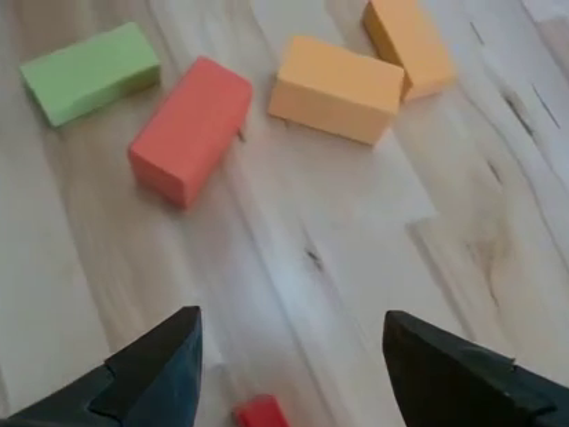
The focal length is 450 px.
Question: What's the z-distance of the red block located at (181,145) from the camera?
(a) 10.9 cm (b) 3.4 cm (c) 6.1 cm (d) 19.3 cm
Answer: d

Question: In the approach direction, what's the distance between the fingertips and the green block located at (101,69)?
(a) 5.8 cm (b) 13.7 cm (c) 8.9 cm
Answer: b

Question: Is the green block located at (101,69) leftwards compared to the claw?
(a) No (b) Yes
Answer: b

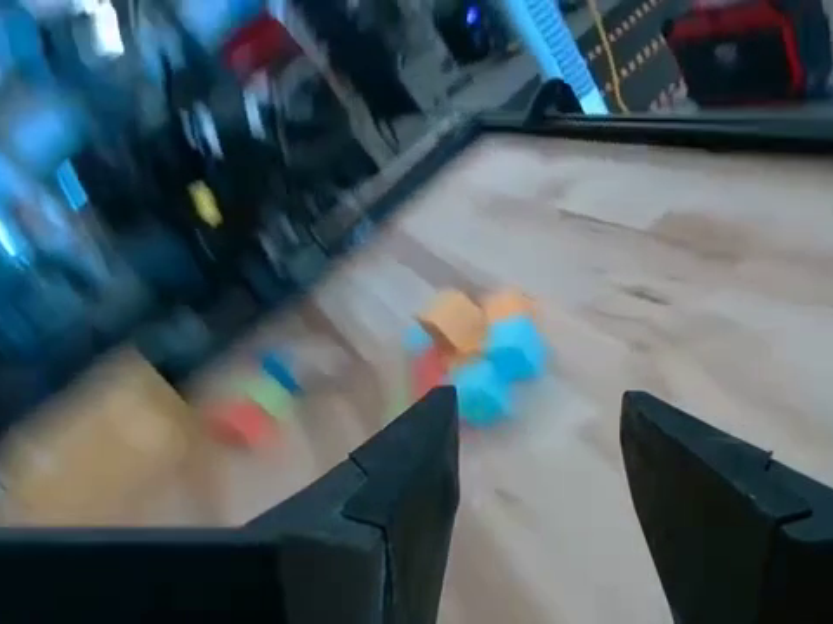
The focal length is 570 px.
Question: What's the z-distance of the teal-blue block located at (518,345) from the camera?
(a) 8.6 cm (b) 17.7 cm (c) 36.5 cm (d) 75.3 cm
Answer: c

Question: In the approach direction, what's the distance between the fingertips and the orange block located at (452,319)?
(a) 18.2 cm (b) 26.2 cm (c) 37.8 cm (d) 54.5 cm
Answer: b

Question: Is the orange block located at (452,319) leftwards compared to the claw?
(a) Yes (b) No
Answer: a

